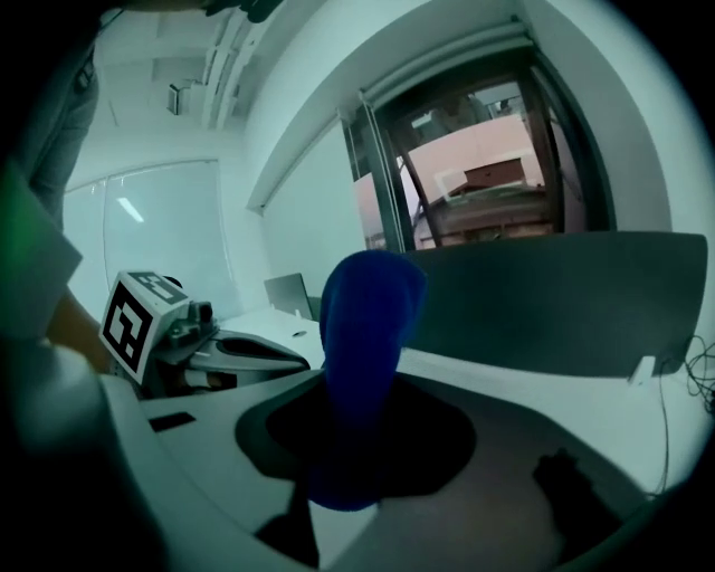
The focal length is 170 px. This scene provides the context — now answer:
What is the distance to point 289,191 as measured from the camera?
1.01 metres

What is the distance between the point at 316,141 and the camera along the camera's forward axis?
0.73 m

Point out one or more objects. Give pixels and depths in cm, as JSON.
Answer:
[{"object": "cloth", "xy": [364, 331], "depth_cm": 8.0}]

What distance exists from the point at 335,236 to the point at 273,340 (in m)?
0.56

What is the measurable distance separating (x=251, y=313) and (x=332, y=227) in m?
1.08

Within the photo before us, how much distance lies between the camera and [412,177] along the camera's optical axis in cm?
72.7

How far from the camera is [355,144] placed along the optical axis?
2.029 ft

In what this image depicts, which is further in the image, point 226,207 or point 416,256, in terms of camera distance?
point 226,207

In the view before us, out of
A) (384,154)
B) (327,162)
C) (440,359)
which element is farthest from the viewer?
(327,162)

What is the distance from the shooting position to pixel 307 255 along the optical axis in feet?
3.30

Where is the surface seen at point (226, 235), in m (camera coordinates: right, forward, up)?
(-1.212, 1.264, 0.469)

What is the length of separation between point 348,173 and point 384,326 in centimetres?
76.1

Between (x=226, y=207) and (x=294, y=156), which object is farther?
(x=226, y=207)

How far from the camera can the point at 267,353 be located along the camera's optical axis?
0.525 feet

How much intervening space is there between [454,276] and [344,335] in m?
0.27

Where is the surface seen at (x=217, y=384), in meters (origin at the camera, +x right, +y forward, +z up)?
(-0.121, 0.106, -0.084)

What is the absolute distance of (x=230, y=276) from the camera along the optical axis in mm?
1302

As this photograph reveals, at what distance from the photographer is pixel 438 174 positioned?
649 millimetres
